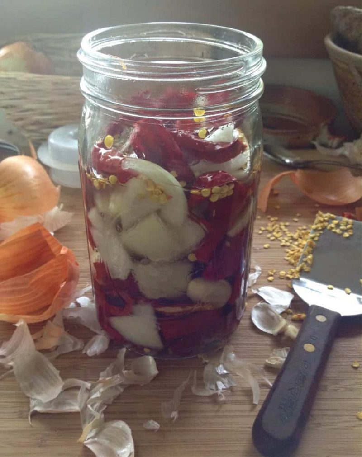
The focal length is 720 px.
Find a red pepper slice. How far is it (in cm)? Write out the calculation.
Location: (215, 210)
Endpoints: (204, 261), (224, 171)
Apparent size = √((224 - 204)² + (261 - 171)²) = 92 px
True size ≈ 4.3 cm
Depth = focal length × true size / apparent size = 720 × 4.3 / 92 = 33.7 cm
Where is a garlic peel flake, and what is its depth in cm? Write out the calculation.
Location: (37, 376)
Endpoints: (18, 355), (55, 397)
Apparent size = √((55 - 18)² + (397 - 355)²) = 56 px
True size ≈ 2.8 cm
Depth = focal length × true size / apparent size = 720 × 2.8 / 56 = 36.0 cm
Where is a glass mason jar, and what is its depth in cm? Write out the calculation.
Location: (169, 180)
Endpoints: (169, 356), (172, 23)
Apparent size = √((172 - 169)² + (356 - 23)²) = 333 px
True size ≈ 15.7 cm
Depth = focal length × true size / apparent size = 720 × 15.7 / 333 = 33.9 cm
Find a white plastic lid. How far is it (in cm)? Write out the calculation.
Location: (62, 156)
Endpoints: (59, 127), (65, 185)
Apparent size = √((65 - 59)² + (185 - 127)²) = 58 px
True size ≈ 4.3 cm
Depth = focal length × true size / apparent size = 720 × 4.3 / 58 = 53.4 cm
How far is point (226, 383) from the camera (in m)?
0.364
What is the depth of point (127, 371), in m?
0.363
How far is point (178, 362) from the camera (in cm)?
37.4
